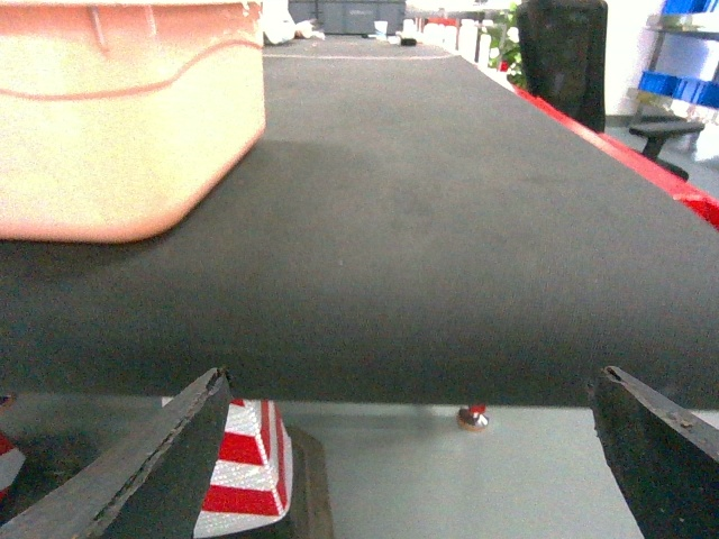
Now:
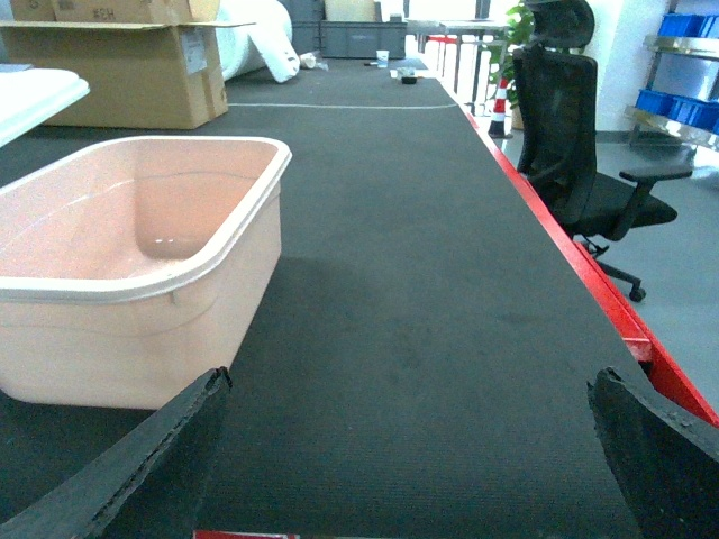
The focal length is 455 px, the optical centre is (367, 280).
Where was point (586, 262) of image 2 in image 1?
[615, 145]
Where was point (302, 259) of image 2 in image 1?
[290, 142]
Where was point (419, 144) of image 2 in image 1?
[420, 77]
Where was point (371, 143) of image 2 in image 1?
[369, 76]
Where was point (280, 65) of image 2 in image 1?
[274, 27]
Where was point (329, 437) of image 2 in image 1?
[315, 267]
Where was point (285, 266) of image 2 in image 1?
[270, 146]
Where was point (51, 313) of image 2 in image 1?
out of view
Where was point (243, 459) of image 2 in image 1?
[203, 287]
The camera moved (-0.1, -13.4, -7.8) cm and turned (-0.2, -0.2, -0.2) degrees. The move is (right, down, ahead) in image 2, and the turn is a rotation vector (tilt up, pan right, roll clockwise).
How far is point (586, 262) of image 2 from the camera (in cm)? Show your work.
In image 1: (615, 145)
Lens distortion: small
With the camera's turn undone = (615, 145) rotated by (0.2, 0.2, 0.2) degrees = (618, 144)
Parallax in y = 144 - 262 = -118 px
Pixels from centre = 144 - 280 = -136 px
Depth = (focal length · move down - pixels from centre · move ahead) / parallax = (455 · (-13.4) - (-136) · (-7.8)) / (-118) = (-6097 - 1060.8) / (-118) = -7157.8 / (-118) = 60.7 cm
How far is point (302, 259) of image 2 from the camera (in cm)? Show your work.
In image 1: (290, 142)
Lens distortion: small
With the camera's turn undone = (290, 142) rotated by (0.2, 0.2, 0.2) degrees = (292, 140)
Parallax in y = 140 - 259 = -119 px
Pixels from centre = 140 - 280 = -140 px
Depth = (focal length · move down - pixels from centre · move ahead) / parallax = (455 · (-13.4) - (-140) · (-7.8)) / (-119) = (-6097 - 1092) / (-119) = -7189 / (-119) = 60.4 cm
